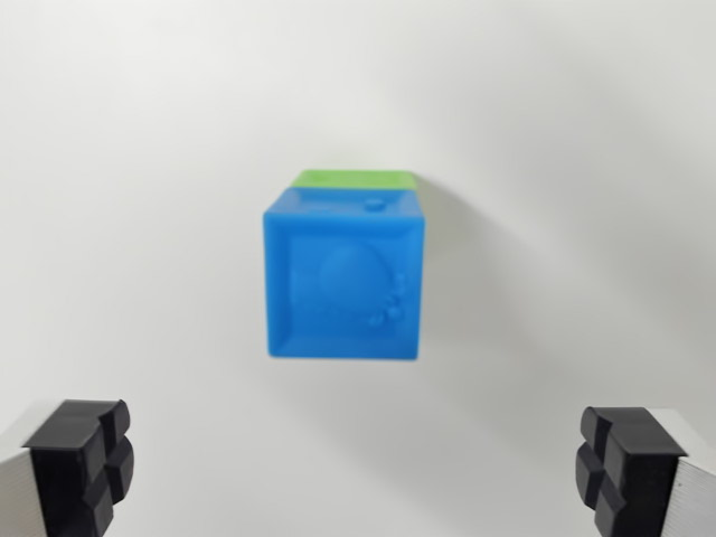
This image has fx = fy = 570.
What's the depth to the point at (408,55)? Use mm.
269 mm.

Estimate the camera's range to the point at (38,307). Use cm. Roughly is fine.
30 cm.

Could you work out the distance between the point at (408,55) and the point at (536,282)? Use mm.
133 mm.

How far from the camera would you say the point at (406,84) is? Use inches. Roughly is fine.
11 in.

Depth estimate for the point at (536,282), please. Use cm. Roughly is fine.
30 cm.

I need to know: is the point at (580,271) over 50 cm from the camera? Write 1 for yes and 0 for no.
0

